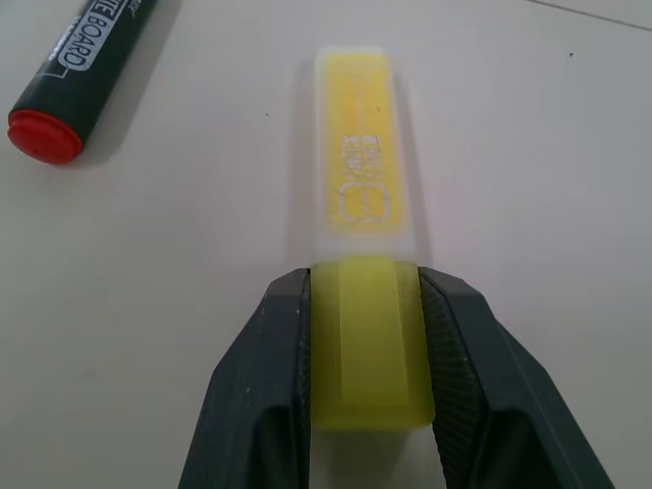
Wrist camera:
Q: Could you estimate how far point (393, 134) is from the camera, in centimeters? Digits only.
A: 10.5
Q: Estimate the real-world distance between point (152, 79) and point (315, 380). [centimeters] Digits only.
A: 11.8
Q: Depth of the yellow highlighter at (358, 174) from the viewer, in centimeters? Digits only.
A: 9.9
Q: What's the z-distance of point (145, 42) from the camera, in centimeters? Digits only.
A: 14.8
Q: point (152, 79) or point (315, 380) nearer to camera
A: point (315, 380)
